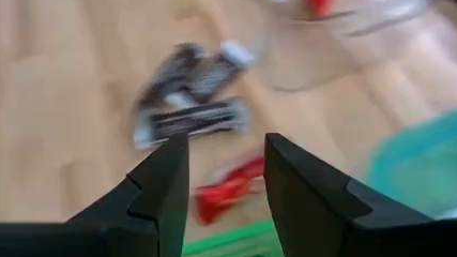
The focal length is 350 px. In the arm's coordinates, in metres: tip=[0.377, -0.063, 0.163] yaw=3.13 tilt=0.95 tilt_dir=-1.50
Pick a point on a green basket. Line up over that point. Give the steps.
Green basket: at (249, 243)
Where the gripper would land: (241, 231)
Error right in the picture ≈ 0.005 m
Error up in the picture ≈ -0.005 m
Picture right, in the arm's axes = (cos(yaw), sin(yaw)) = (cos(3.13), sin(3.13)) = (-1.000, 0.012)
Picture up, in the arm's axes = (-sin(yaw), cos(yaw)) = (-0.012, -1.000)
Move = error right × picture right + error up × picture up = 0.005 × (-1.000, 0.012) + (-0.005) × (-0.012, -1.000) = (-0.005, 0.005) m
New position = tip + move = (0.377, -0.063) + (-0.005, 0.005) = (0.372, -0.058) m
Length of the move = √((-0.005)² + 0.005²) = 0.007 m
Lined up before the move (within 0.02 m)? 0.007 < 0.02, so yes
